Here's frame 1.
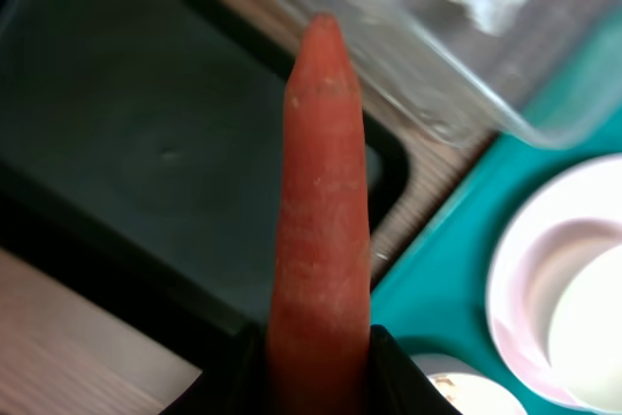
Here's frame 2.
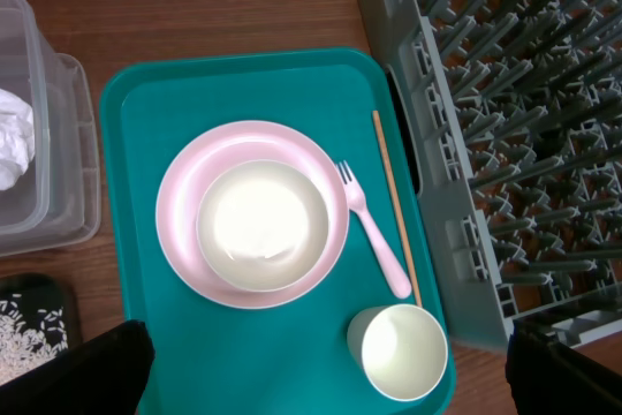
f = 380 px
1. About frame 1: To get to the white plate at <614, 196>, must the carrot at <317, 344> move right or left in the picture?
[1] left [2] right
2
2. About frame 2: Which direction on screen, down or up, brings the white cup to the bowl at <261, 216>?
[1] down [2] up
2
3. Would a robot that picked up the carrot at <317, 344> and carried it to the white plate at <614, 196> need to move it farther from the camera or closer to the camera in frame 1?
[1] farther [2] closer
1
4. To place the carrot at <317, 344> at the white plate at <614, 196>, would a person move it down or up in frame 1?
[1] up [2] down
1
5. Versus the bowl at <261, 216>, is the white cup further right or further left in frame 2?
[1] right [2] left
1
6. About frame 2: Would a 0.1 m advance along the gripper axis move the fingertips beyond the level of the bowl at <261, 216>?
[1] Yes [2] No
2
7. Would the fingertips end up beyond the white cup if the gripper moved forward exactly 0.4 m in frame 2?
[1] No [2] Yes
2
